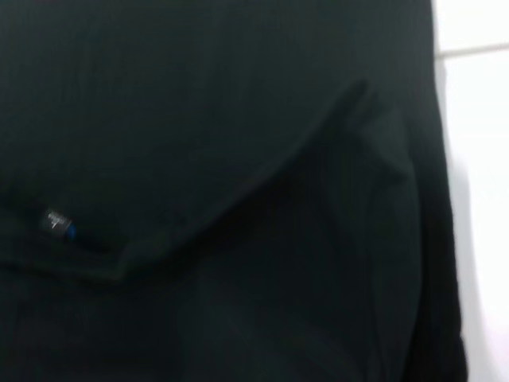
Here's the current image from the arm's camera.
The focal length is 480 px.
- Quick one: depth of the shirt? Round it.
- 32cm
- distance camera the small blue neck label
Round it.
- 32cm
